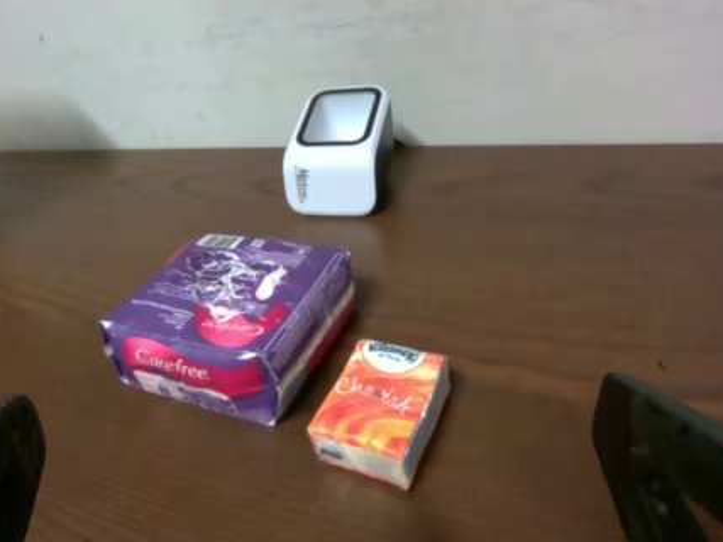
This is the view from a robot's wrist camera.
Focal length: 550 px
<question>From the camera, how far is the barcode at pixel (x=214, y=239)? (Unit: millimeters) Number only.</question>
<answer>398</answer>
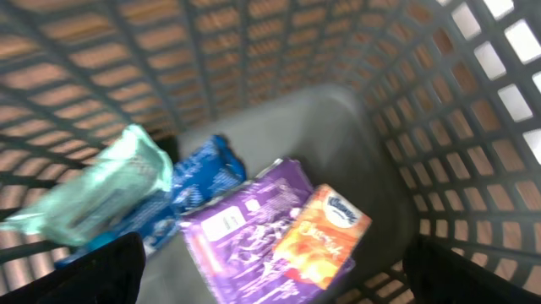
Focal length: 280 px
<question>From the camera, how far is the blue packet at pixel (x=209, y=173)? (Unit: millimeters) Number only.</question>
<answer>285</answer>
